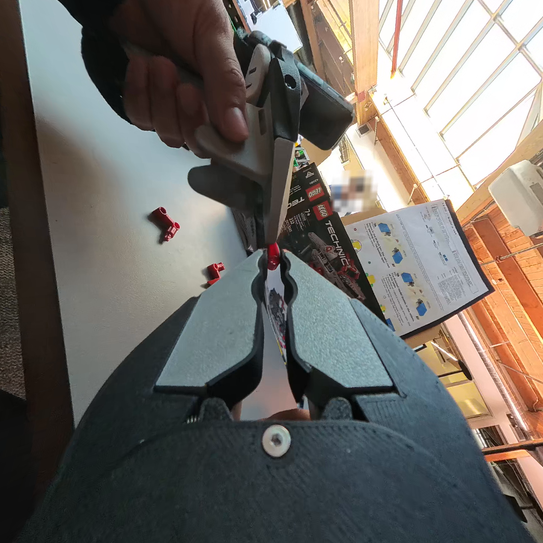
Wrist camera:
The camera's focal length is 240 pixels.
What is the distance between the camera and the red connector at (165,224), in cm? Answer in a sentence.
The red connector at (165,224) is at a depth of 21cm.

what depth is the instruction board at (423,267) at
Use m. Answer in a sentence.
The instruction board at (423,267) has a depth from the camera of 0.59m.

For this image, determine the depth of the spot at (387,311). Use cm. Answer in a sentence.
The camera sees the spot at (387,311) at a depth of 54cm.

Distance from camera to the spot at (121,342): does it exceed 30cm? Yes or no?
no

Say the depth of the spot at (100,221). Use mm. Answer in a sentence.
Along the camera's viewing axis, the spot at (100,221) is 154mm out.

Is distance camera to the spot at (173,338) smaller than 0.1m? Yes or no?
yes

